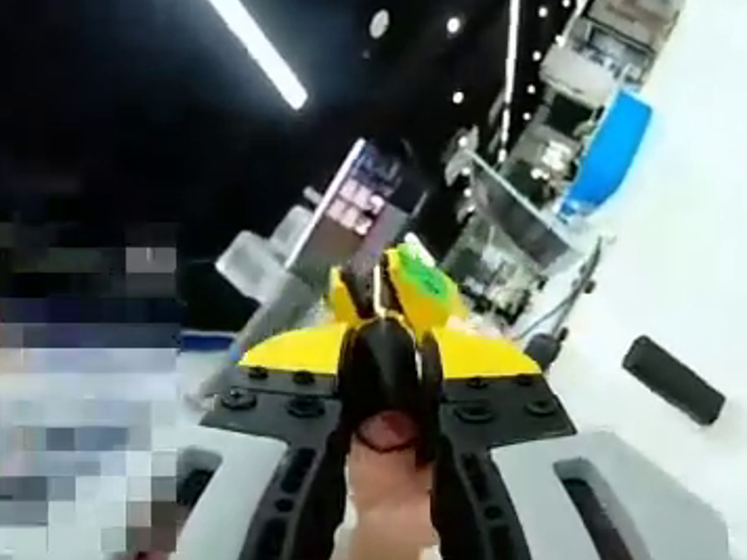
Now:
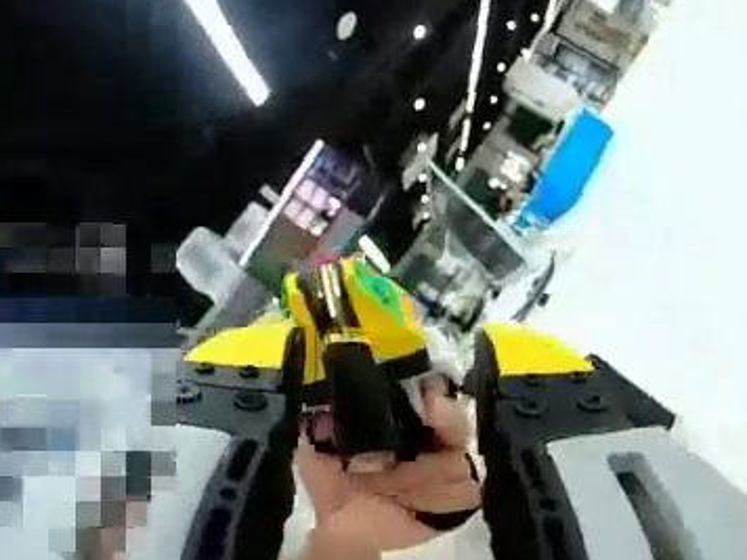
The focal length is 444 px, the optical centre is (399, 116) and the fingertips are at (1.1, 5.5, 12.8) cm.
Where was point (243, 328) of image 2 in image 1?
[294, 331]
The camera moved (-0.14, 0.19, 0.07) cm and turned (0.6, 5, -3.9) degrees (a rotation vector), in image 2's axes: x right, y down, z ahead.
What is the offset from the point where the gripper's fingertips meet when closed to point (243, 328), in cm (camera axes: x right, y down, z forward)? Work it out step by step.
In image 1: (294, 331)
Lens distortion: too large to triangulate
Depth ≈ 9.9 cm
Right of the camera ≈ -4.0 cm
Down from the camera ≈ 5.4 cm
Offset = (right, down, depth) - fingertips = (-4.0, 5.4, 9.9) - (1.1, 5.5, 12.8) = (-5.1, -0.1, -2.9) cm
Would closing now pinch that exact spot? no
